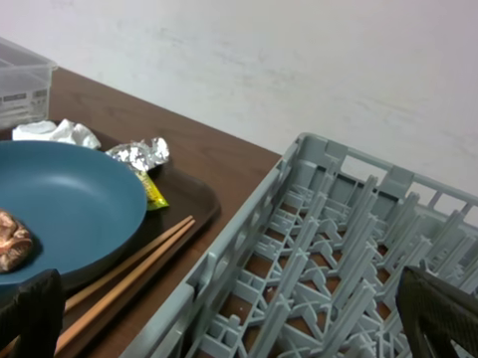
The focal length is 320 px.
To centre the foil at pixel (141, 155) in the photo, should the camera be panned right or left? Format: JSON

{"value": "left"}

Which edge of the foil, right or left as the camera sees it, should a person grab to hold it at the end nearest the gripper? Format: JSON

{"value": "right"}

